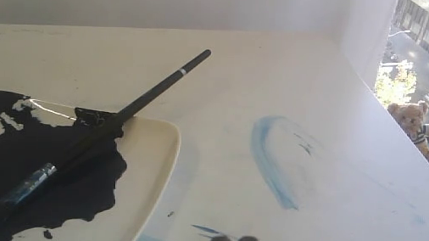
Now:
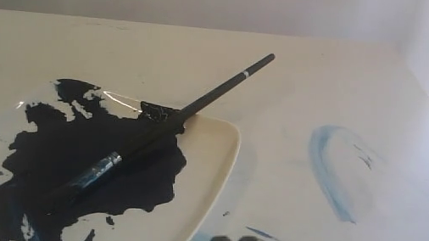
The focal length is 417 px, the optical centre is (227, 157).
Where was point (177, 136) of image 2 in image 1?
[116, 140]
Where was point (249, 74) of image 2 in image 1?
[186, 71]
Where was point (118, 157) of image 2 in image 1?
[52, 168]
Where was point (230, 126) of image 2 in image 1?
[169, 126]
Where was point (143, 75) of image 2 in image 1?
[78, 81]
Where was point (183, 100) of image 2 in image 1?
[119, 103]
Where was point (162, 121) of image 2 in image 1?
[98, 126]
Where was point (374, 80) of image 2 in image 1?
[310, 68]
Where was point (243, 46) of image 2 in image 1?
[181, 43]
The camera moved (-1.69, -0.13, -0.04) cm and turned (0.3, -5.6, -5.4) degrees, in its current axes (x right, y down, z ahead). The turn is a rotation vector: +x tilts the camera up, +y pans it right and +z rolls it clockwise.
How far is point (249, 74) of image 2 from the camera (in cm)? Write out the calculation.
In image 1: (186, 71)
Lens distortion: small
Corrected for the turn = (186, 71) rotated by (-0.3, 5.6, 5.4) degrees = (235, 72)
Parallax in x = 235 - 249 = -14 px
Pixels from centre = 235 - 227 = 8 px
Depth = (focal length × move right - pixels from centre × move ahead) / parallax = (417 × (-1.69) - 8 × (-0.04)) / (-14) = (-704.73 - (-0.32)) / (-14) = -704.41 / (-14) = 50.3 cm
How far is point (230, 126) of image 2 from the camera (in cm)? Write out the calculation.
In image 1: (169, 126)
Lens distortion: small
Corrected for the turn = (169, 126) rotated by (-0.3, 5.6, 5.4) degrees = (213, 125)
Parallax in x = 213 - 230 = -17 px
Pixels from centre = 213 - 227 = -14 px
Depth = (focal length × move right - pixels from centre × move ahead) / parallax = (417 × (-1.69) - (-14) × (-0.04)) / (-17) = (-704.73 - 0.56) / (-17) = -705.29 / (-17) = 41.5 cm
